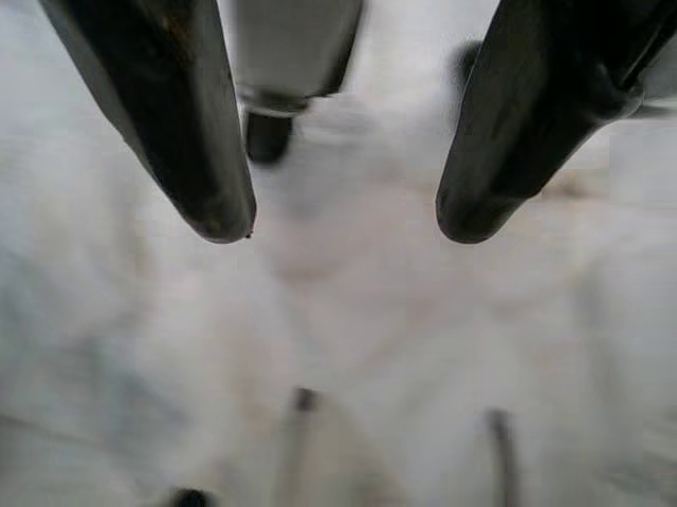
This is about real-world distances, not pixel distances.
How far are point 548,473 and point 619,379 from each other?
227 mm

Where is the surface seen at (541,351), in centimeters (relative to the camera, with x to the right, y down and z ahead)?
(37.5, 16.9, 76.2)

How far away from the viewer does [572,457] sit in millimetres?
791

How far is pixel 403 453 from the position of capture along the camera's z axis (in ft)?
2.449

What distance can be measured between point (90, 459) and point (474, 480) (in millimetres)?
713

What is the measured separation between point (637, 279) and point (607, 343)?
134mm

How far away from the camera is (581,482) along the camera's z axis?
2.616ft

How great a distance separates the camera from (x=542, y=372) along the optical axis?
0.767m

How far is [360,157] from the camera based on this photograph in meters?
0.631

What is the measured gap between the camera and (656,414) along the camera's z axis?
0.810 m

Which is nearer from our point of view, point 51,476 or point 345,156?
point 345,156

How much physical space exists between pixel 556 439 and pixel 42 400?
0.964 m

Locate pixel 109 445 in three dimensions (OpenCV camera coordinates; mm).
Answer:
(-420, 342, 758)

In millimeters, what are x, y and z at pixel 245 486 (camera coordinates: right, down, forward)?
(-164, 407, 740)

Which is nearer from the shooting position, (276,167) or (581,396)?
(276,167)

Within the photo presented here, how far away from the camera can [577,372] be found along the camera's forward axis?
0.778 m

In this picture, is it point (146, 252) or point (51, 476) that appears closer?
point (146, 252)

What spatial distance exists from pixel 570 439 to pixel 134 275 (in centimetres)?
84.1

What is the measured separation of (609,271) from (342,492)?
63.6cm

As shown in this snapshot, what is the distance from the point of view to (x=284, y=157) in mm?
612

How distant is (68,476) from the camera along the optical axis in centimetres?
76.8
